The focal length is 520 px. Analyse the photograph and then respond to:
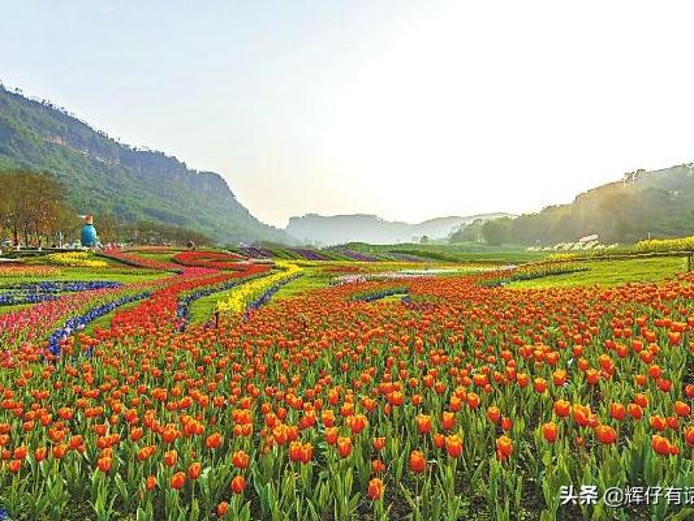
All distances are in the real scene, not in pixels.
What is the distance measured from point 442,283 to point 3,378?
51.6ft

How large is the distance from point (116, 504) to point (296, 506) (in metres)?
1.72

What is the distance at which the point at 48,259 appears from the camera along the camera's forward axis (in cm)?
4485

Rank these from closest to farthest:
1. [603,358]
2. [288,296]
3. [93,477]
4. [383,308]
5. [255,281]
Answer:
[93,477]
[603,358]
[383,308]
[288,296]
[255,281]

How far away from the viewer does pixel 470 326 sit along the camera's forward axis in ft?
30.3

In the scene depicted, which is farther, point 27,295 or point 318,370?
point 27,295

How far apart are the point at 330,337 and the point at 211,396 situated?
227cm

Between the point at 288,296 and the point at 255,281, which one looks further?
the point at 255,281

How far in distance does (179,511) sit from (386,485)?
1700mm

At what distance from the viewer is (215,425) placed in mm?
5462

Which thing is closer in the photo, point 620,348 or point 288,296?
point 620,348

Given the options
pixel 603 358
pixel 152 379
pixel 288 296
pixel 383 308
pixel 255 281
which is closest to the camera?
pixel 603 358

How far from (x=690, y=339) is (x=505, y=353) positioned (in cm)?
289

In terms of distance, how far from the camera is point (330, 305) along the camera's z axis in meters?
13.5

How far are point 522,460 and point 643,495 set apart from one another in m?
1.10

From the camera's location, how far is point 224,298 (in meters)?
18.3

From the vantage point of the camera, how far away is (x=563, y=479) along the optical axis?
3.79 meters

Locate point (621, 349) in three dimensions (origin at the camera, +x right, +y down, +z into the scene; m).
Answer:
(3.03, 0.98, 5.72)

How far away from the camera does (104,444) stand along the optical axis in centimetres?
444

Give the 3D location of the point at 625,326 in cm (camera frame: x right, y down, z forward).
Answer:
(411, 97, 765)

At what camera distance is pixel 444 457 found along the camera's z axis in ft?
16.4

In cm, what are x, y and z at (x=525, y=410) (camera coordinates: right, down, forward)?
(182, 154, 529)

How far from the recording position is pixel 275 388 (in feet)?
21.2
